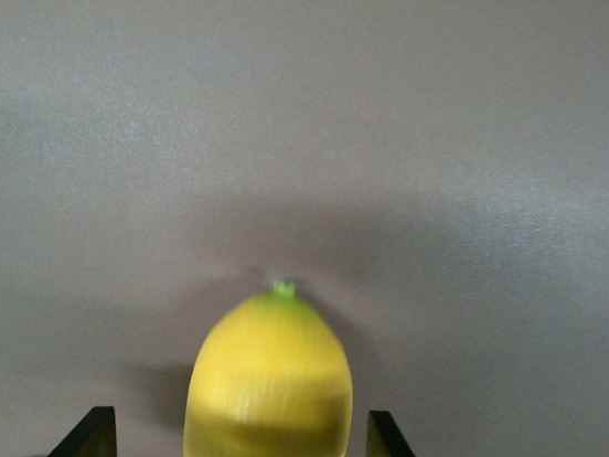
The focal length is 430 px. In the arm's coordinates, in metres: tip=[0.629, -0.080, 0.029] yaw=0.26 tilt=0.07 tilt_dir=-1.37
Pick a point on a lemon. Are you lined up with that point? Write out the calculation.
Lemon: pixel (269, 396)
Going straight down, the gripper lands at: (242, 431)
Error right in the picture ≈ 0.011 m
Error up in the picture ≈ 0.025 m
Picture right, in the arm's axes = (cos(yaw), sin(yaw)) = (cos(0.26), sin(0.26)) = (0.966, 0.257)
Picture up, in the arm's axes = (-sin(yaw), cos(yaw)) = (-0.257, 0.966)
Move = error right * picture right + error up * picture up = 0.011 * (0.966, 0.257) + 0.025 * (-0.257, 0.966) = (0.004, 0.027) m
Goal = tip + move = (0.629, -0.080) + (0.004, 0.027) = (0.633, -0.053) m
Distance to move = sqrt(0.004^2 + 0.027^2) = 0.027 m
Lined up (within 0.02 m)? 0.027 >= 0.02, so no
